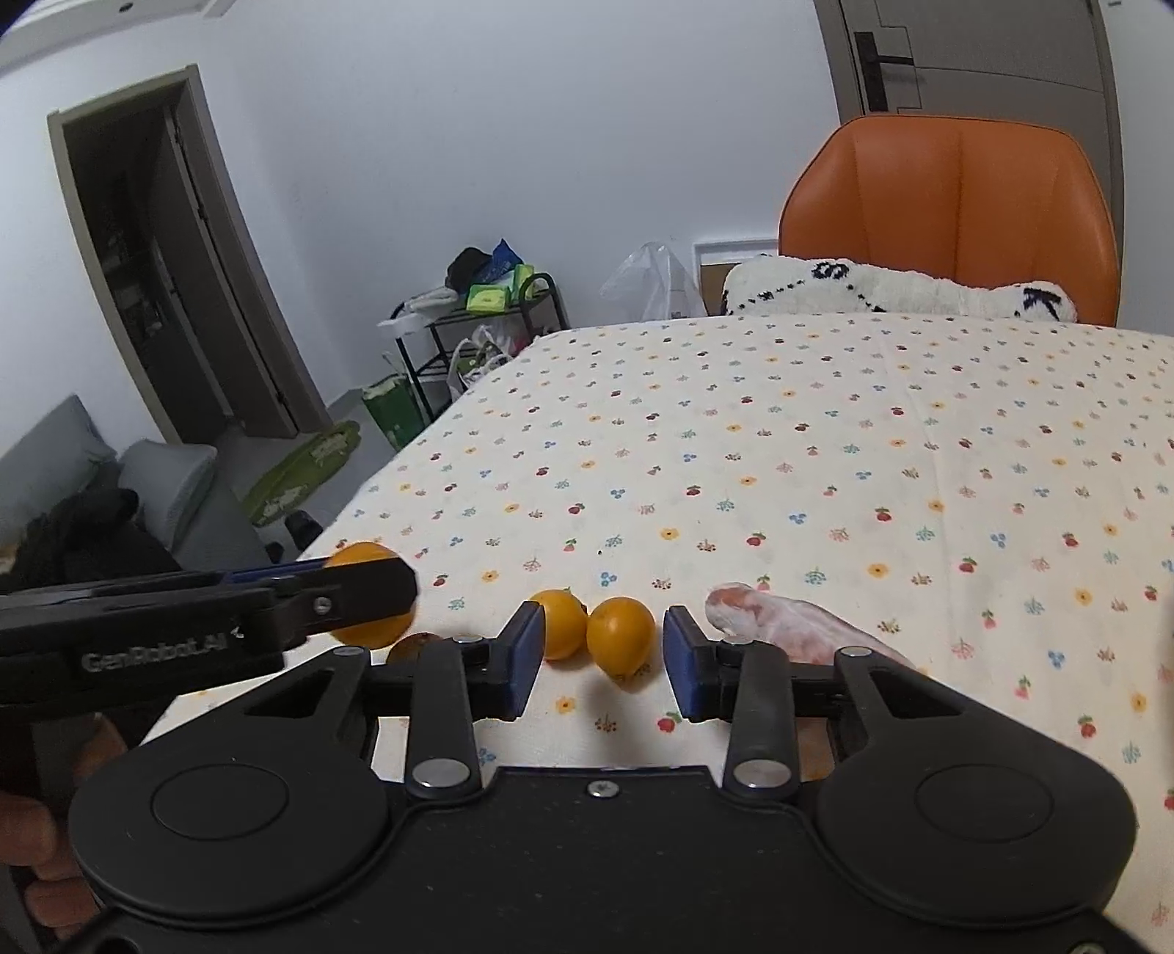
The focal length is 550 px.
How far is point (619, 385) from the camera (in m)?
0.370
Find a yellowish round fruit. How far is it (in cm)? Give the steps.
Location: (621, 627)
Edges: (594, 660), (646, 608)
Span in pixels = √((646 - 594)² + (660 - 608)²) = 74 px
True span ≈ 2.5 cm
Depth = focal length · true span / span in pixels = 550 · 2.5 / 74 = 18.6 cm
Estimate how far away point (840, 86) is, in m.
1.080
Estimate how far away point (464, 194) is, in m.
1.704
